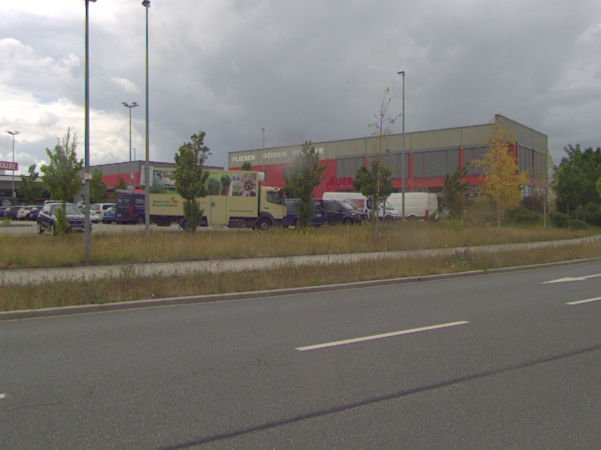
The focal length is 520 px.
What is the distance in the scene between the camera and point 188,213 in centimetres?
2442

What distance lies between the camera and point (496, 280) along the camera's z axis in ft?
39.8

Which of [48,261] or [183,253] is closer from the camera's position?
[48,261]

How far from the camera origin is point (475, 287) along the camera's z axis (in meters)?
11.1

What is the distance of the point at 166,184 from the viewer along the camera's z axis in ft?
91.6

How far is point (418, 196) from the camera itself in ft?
137

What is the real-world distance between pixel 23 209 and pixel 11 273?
4308 centimetres

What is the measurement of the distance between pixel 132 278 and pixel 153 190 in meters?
17.7

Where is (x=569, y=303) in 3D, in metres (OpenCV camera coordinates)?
(4.40, 1.23, 9.25)

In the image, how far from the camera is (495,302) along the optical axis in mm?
9224

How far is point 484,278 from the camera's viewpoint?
1290 centimetres

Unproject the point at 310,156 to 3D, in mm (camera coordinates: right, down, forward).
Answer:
(517, -3805, 30041)

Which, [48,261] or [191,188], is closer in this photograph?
[48,261]

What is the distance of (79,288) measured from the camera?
9888mm

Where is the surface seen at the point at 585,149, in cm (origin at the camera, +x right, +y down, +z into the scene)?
(3007, -788, 5909)

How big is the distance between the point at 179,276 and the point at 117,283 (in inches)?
56.6

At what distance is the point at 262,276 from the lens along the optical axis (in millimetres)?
10893

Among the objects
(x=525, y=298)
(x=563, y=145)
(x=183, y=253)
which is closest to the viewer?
(x=525, y=298)

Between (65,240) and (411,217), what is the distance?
2761cm

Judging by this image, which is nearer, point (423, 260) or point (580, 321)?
point (580, 321)

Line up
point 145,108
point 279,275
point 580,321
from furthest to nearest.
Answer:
point 145,108 > point 279,275 > point 580,321

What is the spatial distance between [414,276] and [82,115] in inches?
378

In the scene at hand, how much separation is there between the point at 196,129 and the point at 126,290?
15656 mm
